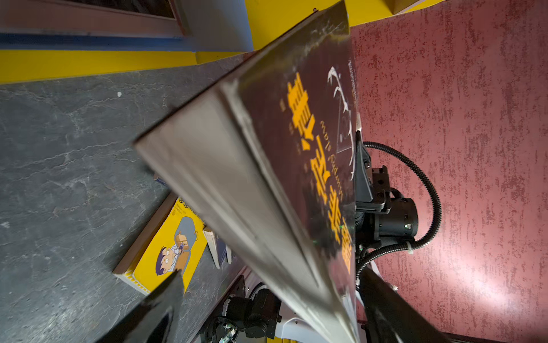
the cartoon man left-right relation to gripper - left
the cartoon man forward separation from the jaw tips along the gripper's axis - 0.180 m
